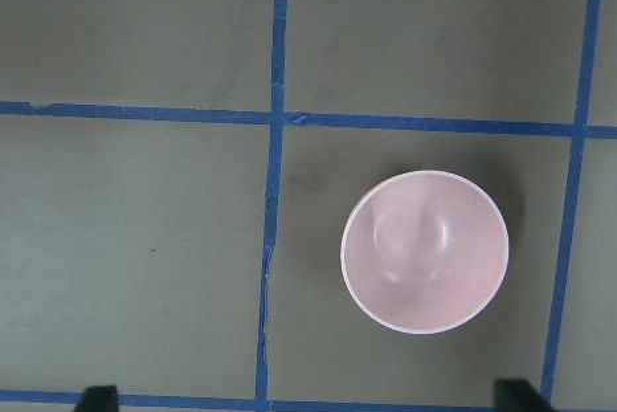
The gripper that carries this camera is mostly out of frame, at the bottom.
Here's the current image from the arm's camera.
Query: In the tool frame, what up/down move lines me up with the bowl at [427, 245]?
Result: Down by 0.034 m.
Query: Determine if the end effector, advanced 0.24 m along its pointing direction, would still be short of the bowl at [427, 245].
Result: Yes.
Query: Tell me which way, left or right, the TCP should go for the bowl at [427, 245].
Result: Right.
